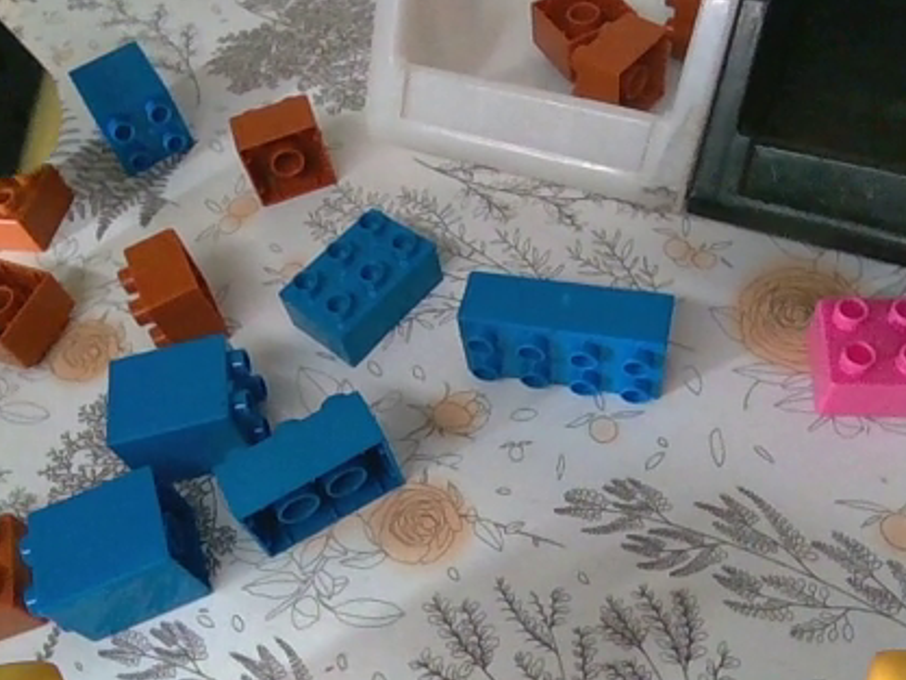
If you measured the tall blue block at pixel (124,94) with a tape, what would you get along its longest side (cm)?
Roughly 4.7 cm

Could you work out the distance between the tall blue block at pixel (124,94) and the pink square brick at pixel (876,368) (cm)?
Roughly 29.6 cm

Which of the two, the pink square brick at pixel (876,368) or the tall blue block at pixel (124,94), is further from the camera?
The tall blue block

